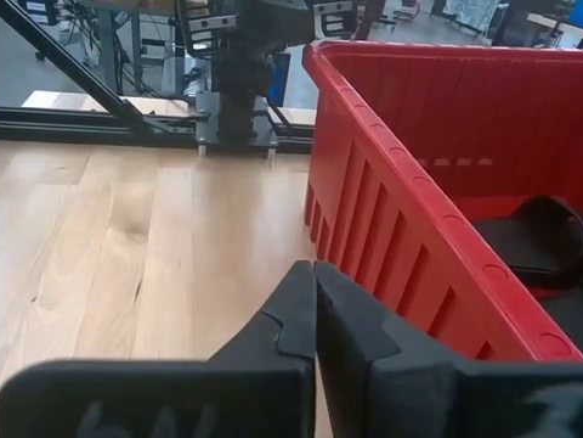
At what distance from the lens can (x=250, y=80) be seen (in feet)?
1.84

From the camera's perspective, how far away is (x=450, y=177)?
543mm

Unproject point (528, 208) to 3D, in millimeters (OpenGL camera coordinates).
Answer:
(283, 12, -476)

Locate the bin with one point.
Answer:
[437,183]

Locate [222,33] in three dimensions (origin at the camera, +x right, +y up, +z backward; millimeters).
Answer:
(-69, 185, -389)

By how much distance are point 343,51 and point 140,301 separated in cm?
32.4

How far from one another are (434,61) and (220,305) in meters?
0.35

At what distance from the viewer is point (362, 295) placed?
83mm

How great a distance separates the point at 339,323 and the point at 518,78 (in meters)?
0.51

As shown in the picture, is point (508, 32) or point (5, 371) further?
point (508, 32)

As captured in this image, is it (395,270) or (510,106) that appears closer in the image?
(395,270)

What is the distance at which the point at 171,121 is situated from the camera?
61.0cm

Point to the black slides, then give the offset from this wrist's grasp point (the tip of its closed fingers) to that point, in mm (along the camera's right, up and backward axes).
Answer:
(570,248), offset (283, -13, -306)

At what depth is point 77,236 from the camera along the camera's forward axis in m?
0.41

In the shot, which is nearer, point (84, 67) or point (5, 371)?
point (5, 371)

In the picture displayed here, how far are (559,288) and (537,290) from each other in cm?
2.0

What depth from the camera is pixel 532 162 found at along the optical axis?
0.55m

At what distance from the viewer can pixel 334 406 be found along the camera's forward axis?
83 millimetres

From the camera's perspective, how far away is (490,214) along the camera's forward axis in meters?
0.55
